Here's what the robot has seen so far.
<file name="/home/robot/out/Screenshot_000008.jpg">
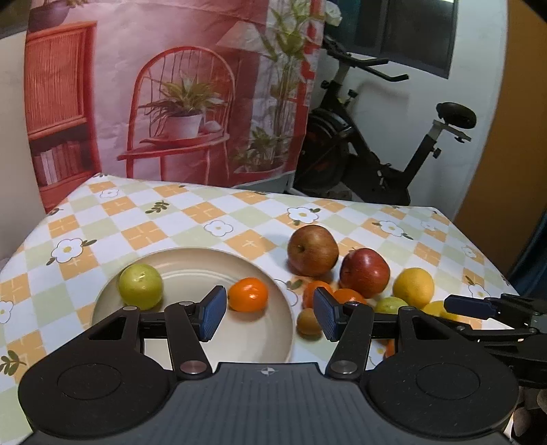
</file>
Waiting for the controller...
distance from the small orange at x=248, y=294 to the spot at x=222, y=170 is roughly 87 cm
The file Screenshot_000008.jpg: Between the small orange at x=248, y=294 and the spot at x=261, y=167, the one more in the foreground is the small orange at x=248, y=294.
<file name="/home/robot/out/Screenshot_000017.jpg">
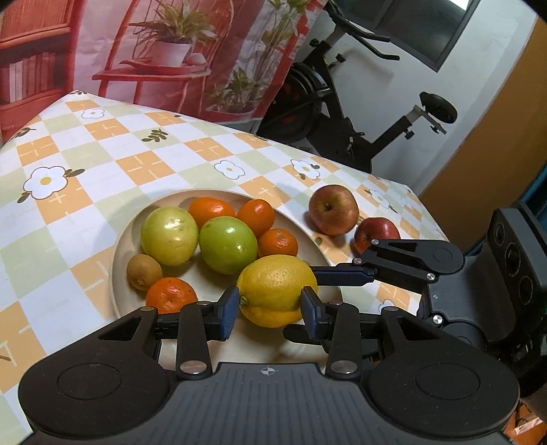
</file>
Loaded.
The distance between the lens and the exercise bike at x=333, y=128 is 123 cm.
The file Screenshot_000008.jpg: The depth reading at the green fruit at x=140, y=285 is 22 cm.
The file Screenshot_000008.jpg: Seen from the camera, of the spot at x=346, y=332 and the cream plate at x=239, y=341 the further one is the cream plate at x=239, y=341.
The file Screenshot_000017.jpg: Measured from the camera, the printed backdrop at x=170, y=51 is 60 cm away.
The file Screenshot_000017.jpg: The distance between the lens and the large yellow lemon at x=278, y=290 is 15 cm.
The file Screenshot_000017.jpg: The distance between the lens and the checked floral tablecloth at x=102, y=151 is 25 cm.
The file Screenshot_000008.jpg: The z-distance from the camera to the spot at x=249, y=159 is 113 cm.
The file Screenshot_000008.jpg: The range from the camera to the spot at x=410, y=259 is 38 cm.
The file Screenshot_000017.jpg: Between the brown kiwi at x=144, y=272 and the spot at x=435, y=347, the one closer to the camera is the spot at x=435, y=347.
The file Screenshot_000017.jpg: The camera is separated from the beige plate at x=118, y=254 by 16 cm.
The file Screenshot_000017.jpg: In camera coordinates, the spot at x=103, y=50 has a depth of 42 cm.
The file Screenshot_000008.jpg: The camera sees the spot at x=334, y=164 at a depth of 135 cm.
